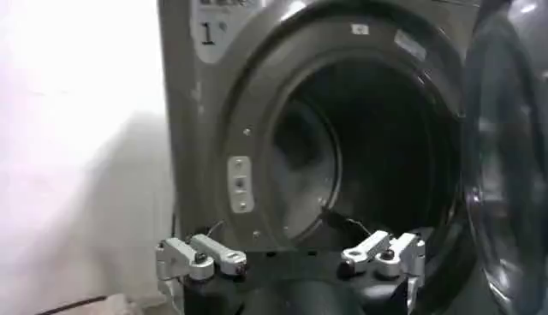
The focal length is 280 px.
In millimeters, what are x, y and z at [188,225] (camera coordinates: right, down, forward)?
(-119, 97, 402)

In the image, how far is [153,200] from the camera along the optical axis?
3.680 feet

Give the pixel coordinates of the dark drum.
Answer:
(368, 153)

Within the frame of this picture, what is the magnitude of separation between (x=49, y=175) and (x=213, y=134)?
0.925 meters

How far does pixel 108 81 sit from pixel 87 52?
4.71 inches

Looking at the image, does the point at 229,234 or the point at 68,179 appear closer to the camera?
the point at 229,234

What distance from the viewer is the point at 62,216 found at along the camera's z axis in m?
1.004

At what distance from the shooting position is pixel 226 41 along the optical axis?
40.0 centimetres

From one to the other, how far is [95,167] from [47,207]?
0.201 meters

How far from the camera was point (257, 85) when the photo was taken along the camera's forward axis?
1.357ft

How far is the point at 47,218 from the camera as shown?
3.231 ft

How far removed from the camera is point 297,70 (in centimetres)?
43.8

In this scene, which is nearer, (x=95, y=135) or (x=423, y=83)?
(x=423, y=83)

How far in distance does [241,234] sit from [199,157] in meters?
0.125

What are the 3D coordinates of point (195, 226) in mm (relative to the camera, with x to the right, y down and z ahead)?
(-109, 97, 401)

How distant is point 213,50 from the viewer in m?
0.395

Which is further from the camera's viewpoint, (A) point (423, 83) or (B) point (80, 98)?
(B) point (80, 98)

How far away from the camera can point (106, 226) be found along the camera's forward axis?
3.469 feet
